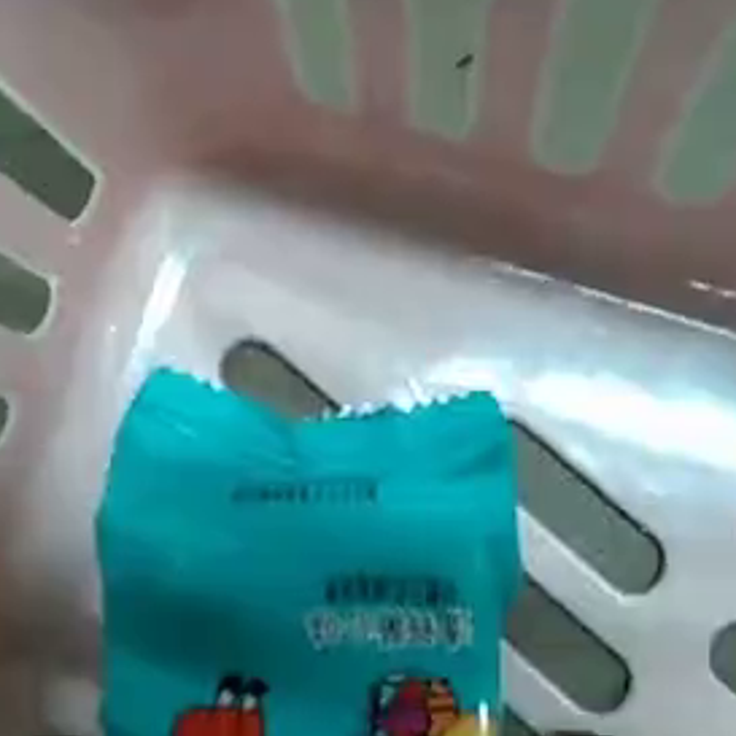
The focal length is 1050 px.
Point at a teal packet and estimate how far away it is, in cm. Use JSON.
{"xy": [305, 688], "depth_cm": 12.1}
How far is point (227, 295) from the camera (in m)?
0.161
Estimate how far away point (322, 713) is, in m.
0.120
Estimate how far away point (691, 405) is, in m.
0.156
